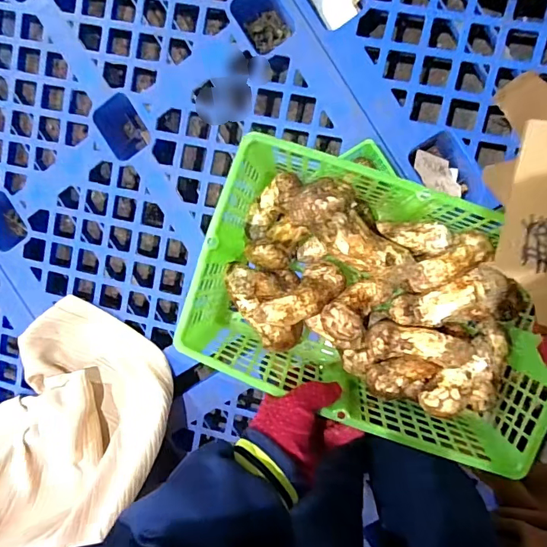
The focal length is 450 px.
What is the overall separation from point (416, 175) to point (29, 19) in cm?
99.0

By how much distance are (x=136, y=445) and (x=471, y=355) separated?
0.939 meters

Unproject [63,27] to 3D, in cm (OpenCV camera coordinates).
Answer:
(-49.1, -57.4, 104.6)

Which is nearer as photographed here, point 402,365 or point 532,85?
point 402,365

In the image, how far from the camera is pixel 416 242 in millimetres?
450

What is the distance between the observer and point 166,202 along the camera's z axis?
108.8cm

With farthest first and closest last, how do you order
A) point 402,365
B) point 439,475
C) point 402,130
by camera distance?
1. point 402,130
2. point 439,475
3. point 402,365

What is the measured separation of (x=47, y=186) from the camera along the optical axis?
1.129 m

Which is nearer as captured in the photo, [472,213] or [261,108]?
[472,213]

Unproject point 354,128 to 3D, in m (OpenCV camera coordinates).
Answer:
(0.177, -0.318, 0.985)

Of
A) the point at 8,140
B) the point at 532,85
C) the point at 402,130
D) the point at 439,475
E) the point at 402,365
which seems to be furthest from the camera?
the point at 8,140

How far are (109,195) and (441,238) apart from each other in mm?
886

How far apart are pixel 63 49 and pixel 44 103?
0.138 m

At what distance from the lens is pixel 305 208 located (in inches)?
15.90

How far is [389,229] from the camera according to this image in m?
0.458

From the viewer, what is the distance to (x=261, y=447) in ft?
1.195

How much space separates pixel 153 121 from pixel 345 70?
1.481ft

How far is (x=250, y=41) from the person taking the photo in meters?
1.008

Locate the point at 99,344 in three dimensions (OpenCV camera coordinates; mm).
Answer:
(-450, 182, 1159)

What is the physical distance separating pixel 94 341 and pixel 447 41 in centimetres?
111.3

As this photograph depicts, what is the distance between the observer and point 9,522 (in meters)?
1.037

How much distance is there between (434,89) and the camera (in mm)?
942

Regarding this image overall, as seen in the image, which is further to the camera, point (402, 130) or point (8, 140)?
point (8, 140)
